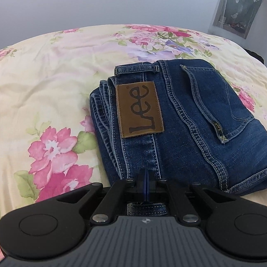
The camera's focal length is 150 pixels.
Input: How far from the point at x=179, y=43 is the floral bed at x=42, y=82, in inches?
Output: 17.2 in
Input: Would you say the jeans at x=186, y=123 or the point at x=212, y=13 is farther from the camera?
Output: the point at x=212, y=13
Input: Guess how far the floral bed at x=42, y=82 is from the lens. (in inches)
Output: 9.9 in
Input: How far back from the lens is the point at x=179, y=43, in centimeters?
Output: 44.3 cm
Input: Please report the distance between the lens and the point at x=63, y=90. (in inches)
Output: 9.6 in
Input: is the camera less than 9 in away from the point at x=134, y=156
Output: yes
